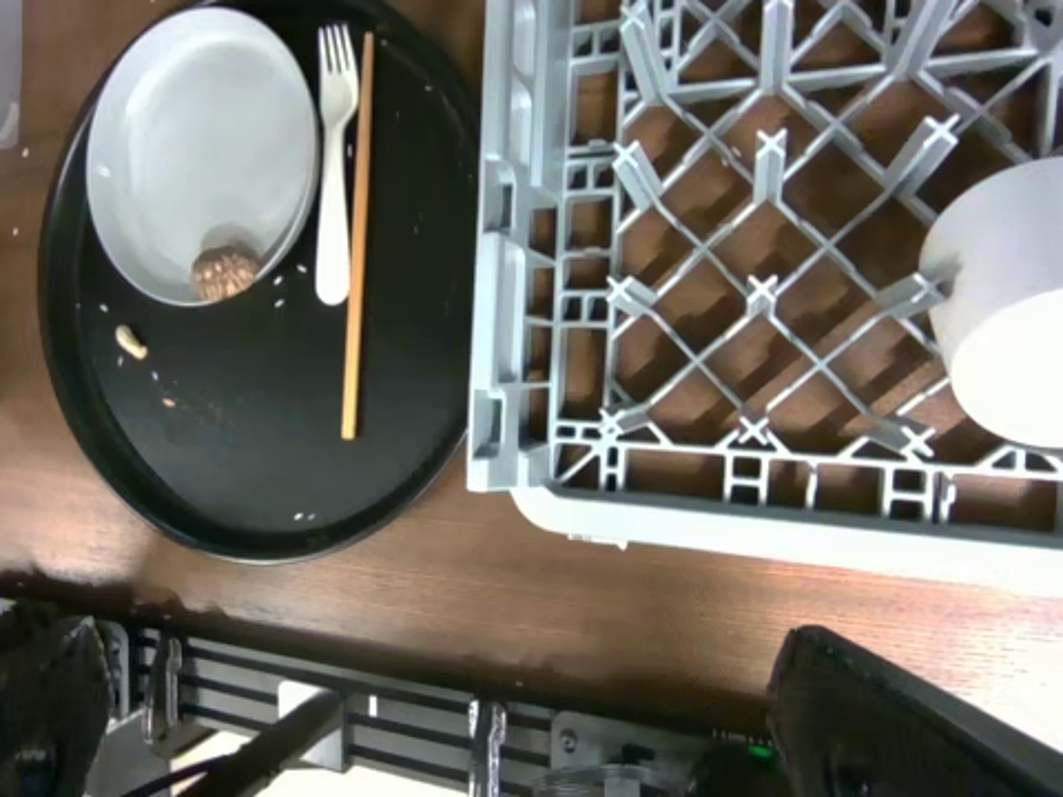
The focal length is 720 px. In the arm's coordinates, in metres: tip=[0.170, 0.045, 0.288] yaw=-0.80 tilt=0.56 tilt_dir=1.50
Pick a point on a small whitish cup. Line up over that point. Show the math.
Small whitish cup: pixel (1039, 242)
Where the gripper would land: (665, 456)
Gap right in the image ≈ 0.123 m
Gap up in the image ≈ 0.082 m
Image right, in the arm's axes = (cos(yaw), sin(yaw)) = (cos(-0.80), sin(-0.80)) = (0.697, -0.717)
Image up, in the arm's axes = (-sin(yaw), cos(yaw)) = (0.717, 0.697)
Move = gap right × image right + gap up × image up = 0.123 × (0.697, -0.717) + 0.082 × (0.717, 0.697) = (0.145, -0.031) m
New position = tip + move = (0.170, 0.045) + (0.145, -0.031) = (0.315, 0.014) m
Distance to move = √(0.145² + (-0.031)²) = 0.148 m
Lined up already (within 0.02 m)? 0.148 ≥ 0.02, so no
